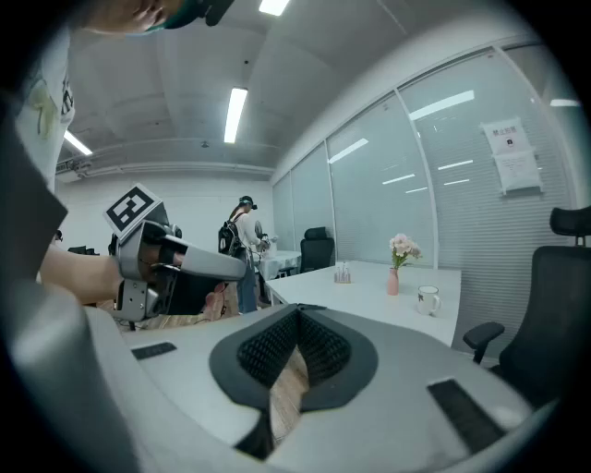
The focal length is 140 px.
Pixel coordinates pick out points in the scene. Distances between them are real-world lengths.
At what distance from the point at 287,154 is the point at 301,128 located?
672 mm

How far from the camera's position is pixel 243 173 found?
3607 millimetres

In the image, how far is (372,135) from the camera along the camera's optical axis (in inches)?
45.15

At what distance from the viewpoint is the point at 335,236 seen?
5.780ft

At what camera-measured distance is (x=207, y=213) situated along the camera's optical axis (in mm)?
3177

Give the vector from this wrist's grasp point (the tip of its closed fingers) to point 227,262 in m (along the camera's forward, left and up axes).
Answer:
(0.048, 0.074, 0.018)

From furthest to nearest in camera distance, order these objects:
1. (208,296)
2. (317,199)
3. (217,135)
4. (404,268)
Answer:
1. (217,135)
2. (317,199)
3. (404,268)
4. (208,296)

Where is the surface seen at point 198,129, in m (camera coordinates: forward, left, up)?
(2.157, 2.062, 2.206)

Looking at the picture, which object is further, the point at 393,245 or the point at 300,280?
the point at 300,280

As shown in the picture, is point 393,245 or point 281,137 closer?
point 393,245

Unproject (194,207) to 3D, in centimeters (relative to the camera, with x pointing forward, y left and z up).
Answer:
(304.0, 257.1, 67.6)

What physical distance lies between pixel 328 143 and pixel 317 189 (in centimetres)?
69.7

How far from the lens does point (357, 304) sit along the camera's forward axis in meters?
0.560

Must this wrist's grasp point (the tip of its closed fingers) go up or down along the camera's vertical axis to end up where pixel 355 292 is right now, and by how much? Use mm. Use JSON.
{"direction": "down", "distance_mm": 266}

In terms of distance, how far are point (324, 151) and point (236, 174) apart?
2.715 metres

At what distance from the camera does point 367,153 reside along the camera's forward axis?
4.099 ft

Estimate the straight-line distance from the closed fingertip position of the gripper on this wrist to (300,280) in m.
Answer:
0.915

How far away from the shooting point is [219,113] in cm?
196.0

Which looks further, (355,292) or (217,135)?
(217,135)

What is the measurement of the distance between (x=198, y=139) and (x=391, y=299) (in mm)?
3973

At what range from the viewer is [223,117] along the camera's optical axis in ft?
6.842

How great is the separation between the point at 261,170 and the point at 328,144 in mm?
2217

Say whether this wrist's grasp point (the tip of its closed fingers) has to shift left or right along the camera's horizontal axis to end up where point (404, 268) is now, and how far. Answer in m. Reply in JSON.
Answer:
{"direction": "right", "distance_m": 0.889}

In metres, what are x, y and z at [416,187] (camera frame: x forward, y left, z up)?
(0.875, -0.977, 0.378)

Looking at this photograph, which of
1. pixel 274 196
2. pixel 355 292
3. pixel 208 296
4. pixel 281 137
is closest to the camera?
pixel 208 296

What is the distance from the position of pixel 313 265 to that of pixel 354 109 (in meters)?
2.048

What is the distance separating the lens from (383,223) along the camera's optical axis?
1.179m
